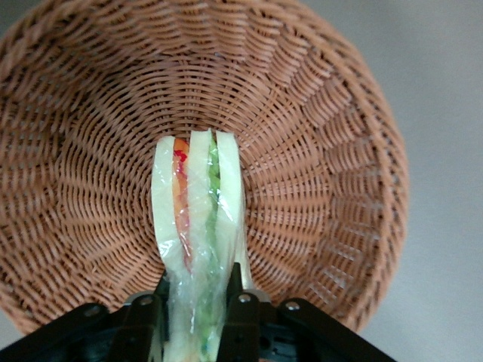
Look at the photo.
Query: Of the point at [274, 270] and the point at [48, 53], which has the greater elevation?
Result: the point at [48, 53]
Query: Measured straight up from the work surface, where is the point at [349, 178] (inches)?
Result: about 1.4 inches
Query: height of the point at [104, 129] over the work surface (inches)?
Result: about 0.7 inches
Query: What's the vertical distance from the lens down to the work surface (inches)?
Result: about 9.3 inches
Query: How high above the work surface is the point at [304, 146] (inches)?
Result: about 0.8 inches
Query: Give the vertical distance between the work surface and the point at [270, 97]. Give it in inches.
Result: about 0.7 inches
